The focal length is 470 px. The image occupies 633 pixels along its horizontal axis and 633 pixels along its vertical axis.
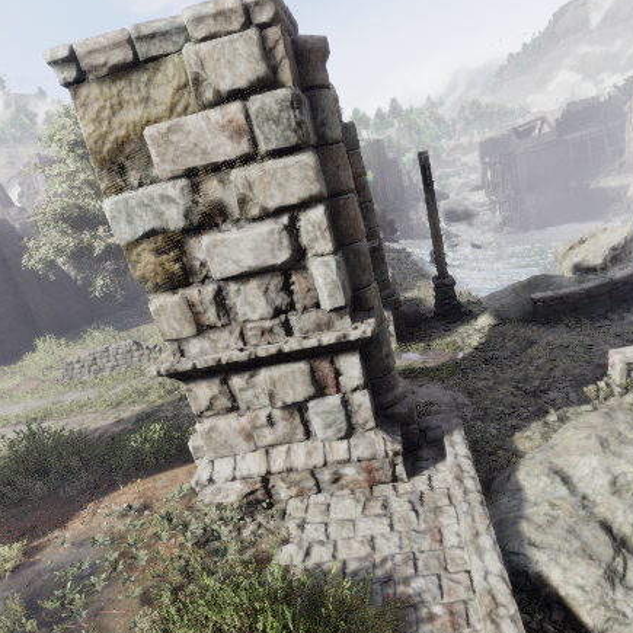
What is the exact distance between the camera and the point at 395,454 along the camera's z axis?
619cm

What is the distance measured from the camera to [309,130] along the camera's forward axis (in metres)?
5.27

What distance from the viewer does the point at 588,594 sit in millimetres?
4422

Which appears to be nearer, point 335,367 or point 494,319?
point 335,367

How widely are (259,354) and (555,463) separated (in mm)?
4487

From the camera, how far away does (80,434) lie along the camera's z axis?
10114 millimetres

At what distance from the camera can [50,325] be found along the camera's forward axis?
2452 centimetres

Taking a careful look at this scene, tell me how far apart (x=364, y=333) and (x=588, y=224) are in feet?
124

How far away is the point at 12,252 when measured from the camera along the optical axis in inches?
910

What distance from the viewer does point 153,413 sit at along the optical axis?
10510 millimetres

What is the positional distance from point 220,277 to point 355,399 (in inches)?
93.8

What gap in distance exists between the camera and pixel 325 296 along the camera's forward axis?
225 inches

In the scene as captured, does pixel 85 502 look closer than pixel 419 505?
No

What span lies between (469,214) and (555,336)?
126ft

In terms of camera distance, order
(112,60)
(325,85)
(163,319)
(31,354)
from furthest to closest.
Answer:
(31,354) > (163,319) > (325,85) > (112,60)

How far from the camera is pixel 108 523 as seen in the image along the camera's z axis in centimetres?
694

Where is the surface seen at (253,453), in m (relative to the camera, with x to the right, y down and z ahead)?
(-0.88, 1.97, 6.71)

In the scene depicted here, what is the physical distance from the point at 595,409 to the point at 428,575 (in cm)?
463

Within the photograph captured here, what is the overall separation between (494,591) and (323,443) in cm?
284

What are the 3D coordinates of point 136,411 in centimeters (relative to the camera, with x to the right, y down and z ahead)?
(-411, 219, 1094)

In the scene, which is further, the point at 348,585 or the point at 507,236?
the point at 507,236

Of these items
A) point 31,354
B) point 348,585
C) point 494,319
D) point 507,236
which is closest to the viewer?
point 348,585

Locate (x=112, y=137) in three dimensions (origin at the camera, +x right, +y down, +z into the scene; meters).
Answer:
(-2.30, -2.03, 5.54)
